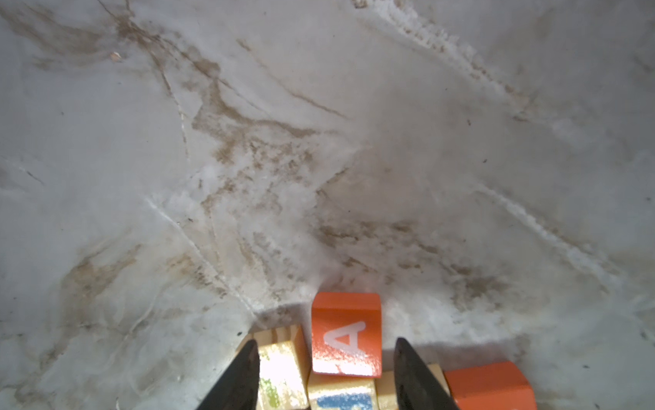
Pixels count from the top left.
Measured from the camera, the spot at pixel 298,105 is 4.7 in away.
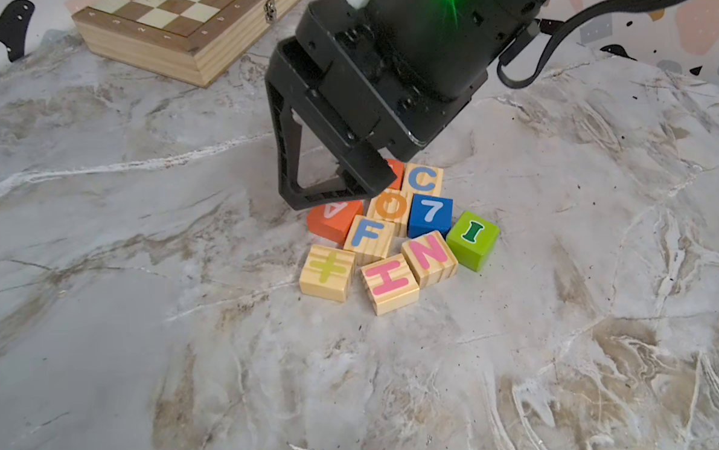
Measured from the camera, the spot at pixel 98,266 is 11.6 in away.
